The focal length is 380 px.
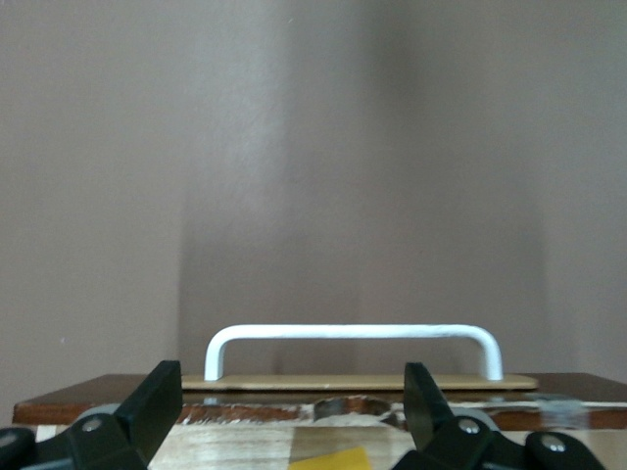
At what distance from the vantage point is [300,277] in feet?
1.194

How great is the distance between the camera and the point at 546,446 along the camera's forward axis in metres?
0.095

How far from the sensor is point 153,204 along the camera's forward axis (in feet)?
1.216

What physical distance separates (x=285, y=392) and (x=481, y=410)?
0.096 meters

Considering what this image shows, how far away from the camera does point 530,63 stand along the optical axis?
1.255ft

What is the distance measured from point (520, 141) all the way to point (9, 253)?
0.514m

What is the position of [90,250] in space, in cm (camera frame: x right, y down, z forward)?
(-22.0, 1.1, 36.6)

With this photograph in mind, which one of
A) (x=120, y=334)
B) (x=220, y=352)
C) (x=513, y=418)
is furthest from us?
(x=120, y=334)

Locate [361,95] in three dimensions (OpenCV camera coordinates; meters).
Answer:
(0.045, -0.144, 0.380)

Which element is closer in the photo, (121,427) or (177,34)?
(121,427)

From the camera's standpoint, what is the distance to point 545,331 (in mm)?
359

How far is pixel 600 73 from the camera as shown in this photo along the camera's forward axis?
1.251ft

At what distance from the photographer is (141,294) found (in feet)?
1.190

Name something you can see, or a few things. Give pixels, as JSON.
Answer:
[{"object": "block", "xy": [328, 460]}, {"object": "handle", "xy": [347, 332]}]

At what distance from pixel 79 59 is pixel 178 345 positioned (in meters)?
0.307

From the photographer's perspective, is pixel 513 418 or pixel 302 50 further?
pixel 302 50

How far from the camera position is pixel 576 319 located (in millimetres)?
360

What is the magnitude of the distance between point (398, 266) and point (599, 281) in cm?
19.5
